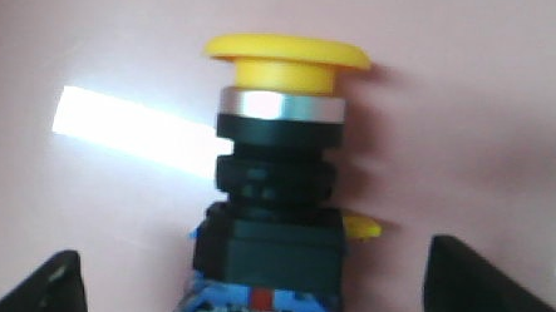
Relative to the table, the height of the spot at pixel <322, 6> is 0.0 cm.
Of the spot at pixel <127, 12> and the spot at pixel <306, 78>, the spot at pixel <127, 12> is lower.
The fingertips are 4.4 cm off the table.
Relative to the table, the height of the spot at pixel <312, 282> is 2.7 cm.
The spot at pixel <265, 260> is 2.7 cm above the table.
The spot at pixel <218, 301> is 2.9 cm above the table.
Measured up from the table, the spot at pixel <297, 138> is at 2.8 cm.
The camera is 16.3 cm above the table.
